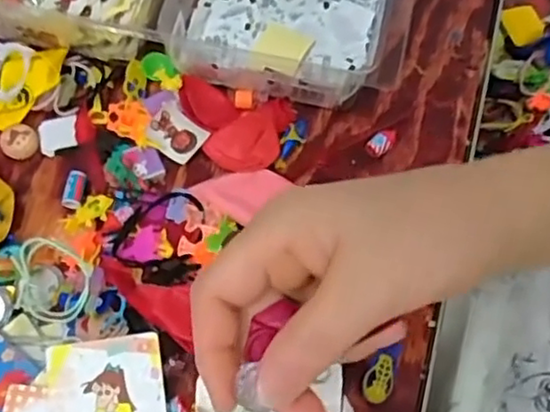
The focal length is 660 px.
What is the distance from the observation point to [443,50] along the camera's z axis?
48.6cm

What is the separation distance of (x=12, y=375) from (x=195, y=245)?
0.126 m

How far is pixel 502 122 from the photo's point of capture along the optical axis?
28.55 inches

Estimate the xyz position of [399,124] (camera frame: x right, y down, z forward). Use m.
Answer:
(0.083, -0.055, 0.457)

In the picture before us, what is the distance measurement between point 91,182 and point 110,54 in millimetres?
96

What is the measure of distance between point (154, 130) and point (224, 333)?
220 millimetres

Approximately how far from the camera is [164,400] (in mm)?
358

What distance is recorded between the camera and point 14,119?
1.420 ft

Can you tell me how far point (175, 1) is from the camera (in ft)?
1.568

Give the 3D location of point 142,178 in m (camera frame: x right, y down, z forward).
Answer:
(-0.087, -0.017, 0.423)

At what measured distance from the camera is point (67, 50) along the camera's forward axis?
1.488ft

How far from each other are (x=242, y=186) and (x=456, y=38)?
19.9 centimetres

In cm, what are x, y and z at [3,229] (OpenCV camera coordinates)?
(-16.9, 1.5, 39.9)

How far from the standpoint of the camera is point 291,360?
234 millimetres

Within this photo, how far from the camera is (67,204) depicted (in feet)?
1.360

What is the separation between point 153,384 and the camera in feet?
1.173
